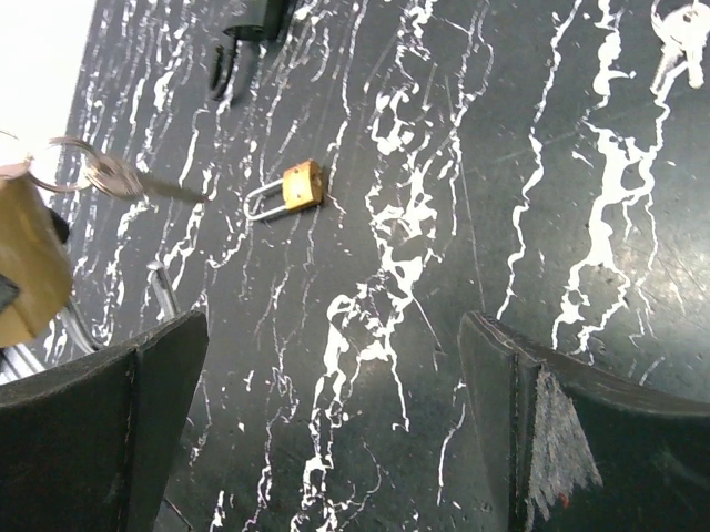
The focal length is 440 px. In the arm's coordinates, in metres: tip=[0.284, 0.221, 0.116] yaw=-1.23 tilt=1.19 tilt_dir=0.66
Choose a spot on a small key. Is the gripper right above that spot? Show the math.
Small key: at (683, 30)
Spot straight below the gripper: (458, 331)
Error right in the picture ≈ 0.111 m
Error up in the picture ≈ 0.123 m
Picture right, in the arm's axes = (cos(yaw), sin(yaw)) = (cos(-1.23), sin(-1.23)) = (0.334, -0.942)
Picture up, in the arm's axes = (-sin(yaw), cos(yaw)) = (0.942, 0.334)
Move = error right × picture right + error up × picture up = 0.111 × (0.334, -0.942) + 0.123 × (0.942, 0.334) = (0.153, -0.063) m
New position = tip + move = (0.284, 0.221) + (0.153, -0.063) = (0.437, 0.158) m
Distance to move = √(0.153² + (-0.063)²) = 0.165 m
Lined up (within 0.02 m)? 0.165 ≥ 0.02, so no
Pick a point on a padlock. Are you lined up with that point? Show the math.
Padlock: at (302, 183)
Spot straight below the gripper: (458, 331)
Error right in the picture ≈ -0.099 m
Error up in the picture ≈ 0.102 m
Picture right, in the arm's axes = (cos(yaw), sin(yaw)) = (cos(-1.23), sin(-1.23)) = (0.334, -0.942)
Picture up, in the arm's axes = (-sin(yaw), cos(yaw)) = (0.942, 0.334)
Move = error right × picture right + error up × picture up = -0.099 × (0.334, -0.942) + 0.102 × (0.942, 0.334) = (0.063, 0.127) m
New position = tip + move = (0.284, 0.221) + (0.063, 0.127) = (0.347, 0.348) m
Distance to move = √(0.063² + 0.127²) = 0.142 m
Lined up (within 0.02 m)? 0.142 ≥ 0.02, so no
